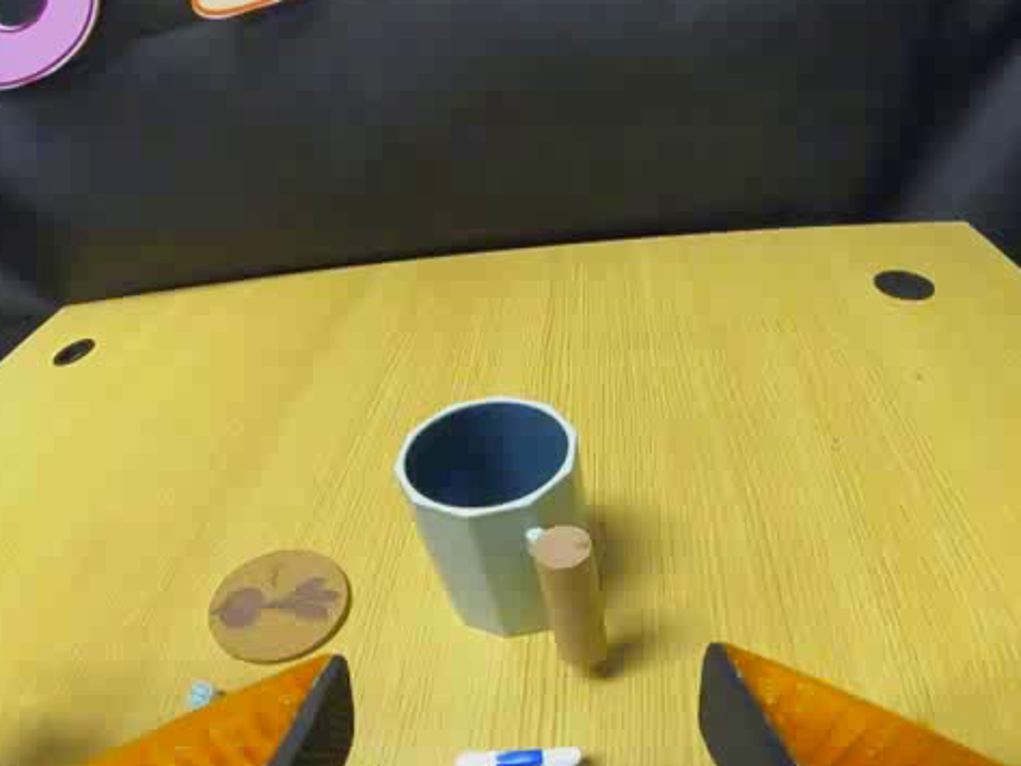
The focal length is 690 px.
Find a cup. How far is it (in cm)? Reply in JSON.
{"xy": [486, 464], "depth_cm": 32.4}
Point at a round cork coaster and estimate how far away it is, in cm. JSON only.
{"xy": [286, 590], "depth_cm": 33.6}
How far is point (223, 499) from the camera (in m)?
0.415
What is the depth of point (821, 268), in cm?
55.9
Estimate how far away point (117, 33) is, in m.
0.553
